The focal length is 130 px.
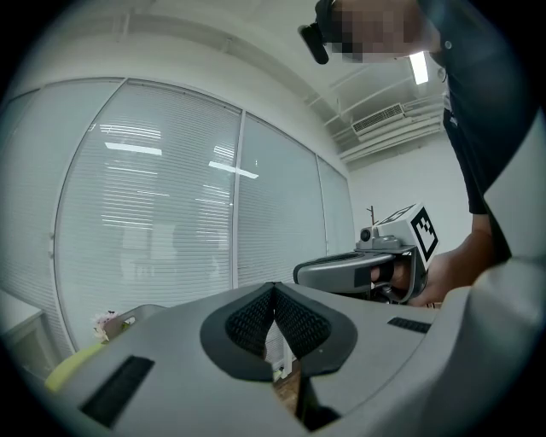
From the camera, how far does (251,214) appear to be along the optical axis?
0.874 meters

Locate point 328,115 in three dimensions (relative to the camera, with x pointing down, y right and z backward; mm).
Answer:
(-1982, 1042, -1923)

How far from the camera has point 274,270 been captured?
0.923 metres

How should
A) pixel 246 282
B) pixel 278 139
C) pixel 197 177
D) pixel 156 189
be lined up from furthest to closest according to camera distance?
1. pixel 278 139
2. pixel 246 282
3. pixel 197 177
4. pixel 156 189

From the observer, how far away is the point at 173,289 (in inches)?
20.82

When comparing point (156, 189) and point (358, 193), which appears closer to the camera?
point (156, 189)

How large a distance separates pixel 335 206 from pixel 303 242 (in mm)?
905

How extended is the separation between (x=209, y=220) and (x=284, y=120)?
4.695 feet

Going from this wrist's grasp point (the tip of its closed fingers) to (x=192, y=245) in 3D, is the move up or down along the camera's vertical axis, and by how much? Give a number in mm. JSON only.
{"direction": "down", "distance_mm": 81}

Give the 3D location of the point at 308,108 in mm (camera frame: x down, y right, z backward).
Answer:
(-1963, 626, -1798)

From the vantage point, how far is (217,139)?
79.9 centimetres

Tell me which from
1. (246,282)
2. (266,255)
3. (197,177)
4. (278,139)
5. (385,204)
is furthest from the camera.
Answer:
(385,204)

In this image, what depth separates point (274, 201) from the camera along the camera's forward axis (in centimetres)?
101.8

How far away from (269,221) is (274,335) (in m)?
0.894

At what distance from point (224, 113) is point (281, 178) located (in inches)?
29.65

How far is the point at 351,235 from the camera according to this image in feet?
6.376

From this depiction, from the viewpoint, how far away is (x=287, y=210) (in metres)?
1.091

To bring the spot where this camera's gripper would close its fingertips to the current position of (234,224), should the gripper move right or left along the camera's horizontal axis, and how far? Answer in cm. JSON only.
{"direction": "left", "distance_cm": 24.7}

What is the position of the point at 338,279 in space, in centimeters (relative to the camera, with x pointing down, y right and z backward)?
(5.9, 6.5, -11.4)

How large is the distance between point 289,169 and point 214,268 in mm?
1060

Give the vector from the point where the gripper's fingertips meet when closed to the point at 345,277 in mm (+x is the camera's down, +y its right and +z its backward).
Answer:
(3, 65, -2)

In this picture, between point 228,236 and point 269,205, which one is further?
point 269,205

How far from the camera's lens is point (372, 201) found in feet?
6.447

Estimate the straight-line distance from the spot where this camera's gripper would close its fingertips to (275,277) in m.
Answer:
0.894

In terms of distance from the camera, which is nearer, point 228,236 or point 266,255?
point 228,236

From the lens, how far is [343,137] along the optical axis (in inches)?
86.28

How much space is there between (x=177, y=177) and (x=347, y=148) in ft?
9.368
